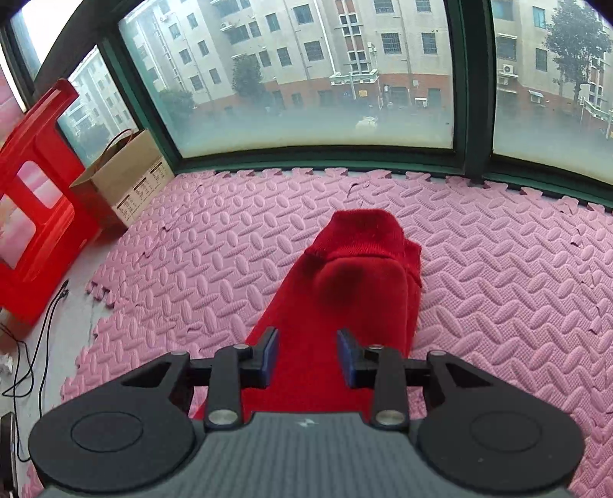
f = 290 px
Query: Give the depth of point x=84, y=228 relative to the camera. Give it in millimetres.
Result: 510 mm
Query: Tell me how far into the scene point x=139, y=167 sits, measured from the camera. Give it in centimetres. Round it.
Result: 48 cm
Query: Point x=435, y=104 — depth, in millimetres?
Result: 309 mm
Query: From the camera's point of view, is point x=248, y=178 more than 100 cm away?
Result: No
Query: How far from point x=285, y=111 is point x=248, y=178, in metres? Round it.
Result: 0.13 m
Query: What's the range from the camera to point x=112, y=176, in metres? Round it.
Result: 0.42 m
